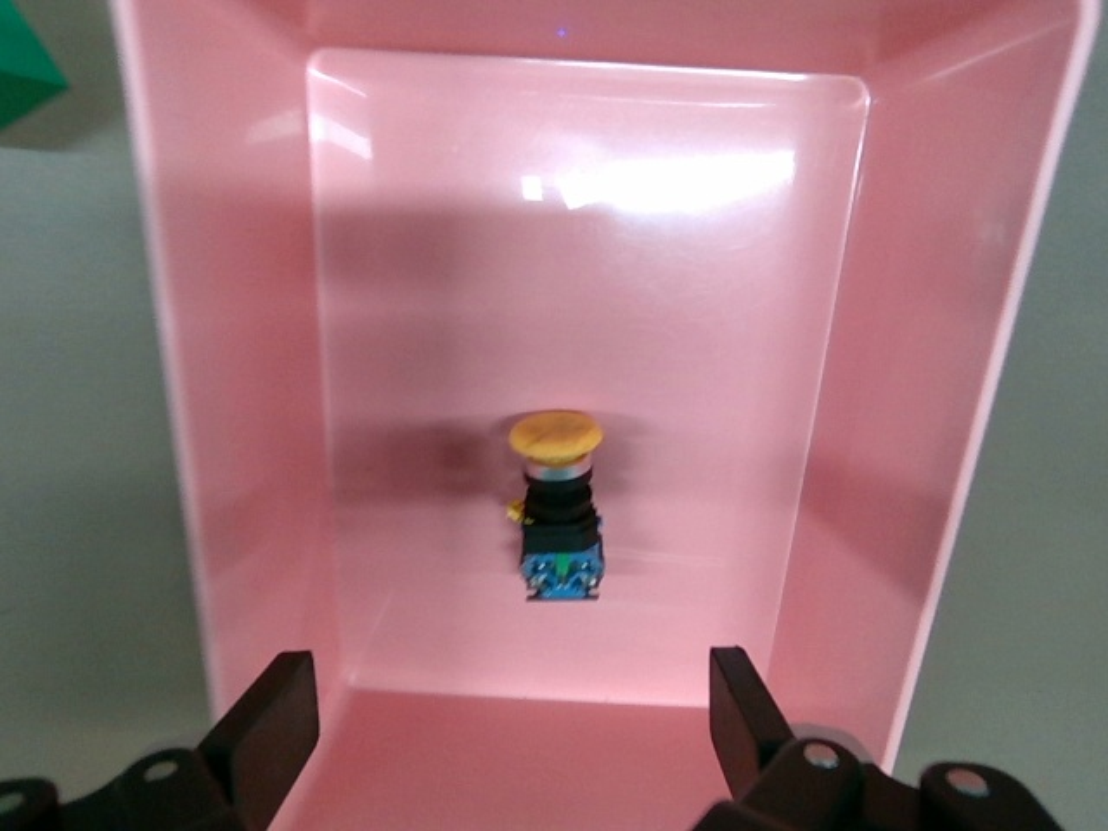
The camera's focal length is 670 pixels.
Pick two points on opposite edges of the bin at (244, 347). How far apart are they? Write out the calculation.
True size ≈ 24.6 cm
Opposite edges: (173, 415), (989, 415)
Size in pixels = 989 - 173 = 816 px
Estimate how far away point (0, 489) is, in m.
0.32
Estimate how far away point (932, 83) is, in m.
0.21
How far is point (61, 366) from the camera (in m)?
0.30
